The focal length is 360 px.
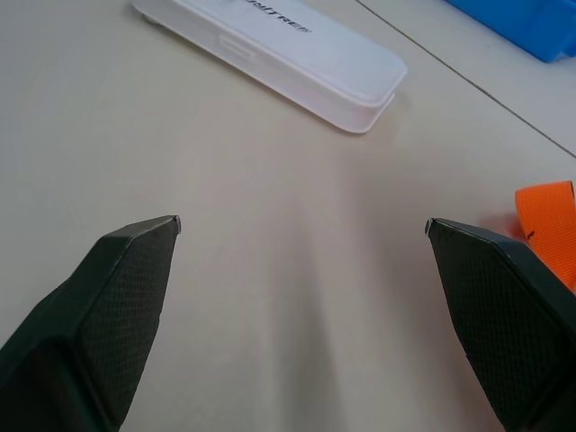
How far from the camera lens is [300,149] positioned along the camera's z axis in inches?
7.90

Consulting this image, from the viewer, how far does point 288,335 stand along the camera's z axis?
0.431 ft

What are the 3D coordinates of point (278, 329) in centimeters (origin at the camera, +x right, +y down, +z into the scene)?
(-0.2, 4.2, 13.2)

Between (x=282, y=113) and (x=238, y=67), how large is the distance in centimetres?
3.9

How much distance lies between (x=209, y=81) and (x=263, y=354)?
6.38 inches

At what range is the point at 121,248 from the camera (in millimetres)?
68

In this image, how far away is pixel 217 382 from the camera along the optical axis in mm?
114

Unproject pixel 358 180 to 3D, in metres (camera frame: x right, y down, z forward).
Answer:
(0.041, -0.019, 0.195)

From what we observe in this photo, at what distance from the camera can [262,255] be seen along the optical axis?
0.487 ft

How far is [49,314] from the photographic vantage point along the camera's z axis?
2.20 inches

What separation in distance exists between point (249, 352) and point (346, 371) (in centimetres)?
3.7

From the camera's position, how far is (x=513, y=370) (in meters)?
0.064

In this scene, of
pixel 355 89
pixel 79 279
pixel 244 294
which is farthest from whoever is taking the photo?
pixel 355 89

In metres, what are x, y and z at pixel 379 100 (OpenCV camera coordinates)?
(0.055, -0.066, 0.202)

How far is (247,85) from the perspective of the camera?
0.222 m

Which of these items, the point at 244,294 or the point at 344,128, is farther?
the point at 344,128

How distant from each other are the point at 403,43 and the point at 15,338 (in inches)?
13.46

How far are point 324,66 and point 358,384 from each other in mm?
168

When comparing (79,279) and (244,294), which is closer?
(79,279)

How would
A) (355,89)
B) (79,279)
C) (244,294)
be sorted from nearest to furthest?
(79,279)
(244,294)
(355,89)

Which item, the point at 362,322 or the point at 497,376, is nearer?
the point at 497,376

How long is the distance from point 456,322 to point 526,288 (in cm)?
2.5

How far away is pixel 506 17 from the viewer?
0.383 meters
